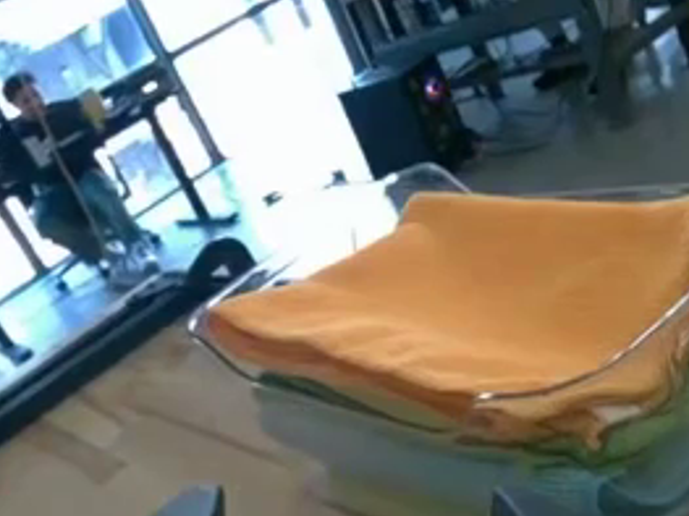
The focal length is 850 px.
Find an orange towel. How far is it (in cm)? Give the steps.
Pixel: (509, 286)
Edges: (210, 315), (656, 320)
Size in the image = √((656 − 210)² + (320 − 315)²) = 446 px
True size ≈ 19.2 cm
Depth = focal length × true size / size in the image = 850 × 19.2 / 446 = 36.6 cm
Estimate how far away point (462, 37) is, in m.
3.339
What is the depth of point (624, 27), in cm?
308.2
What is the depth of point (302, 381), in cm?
37.2
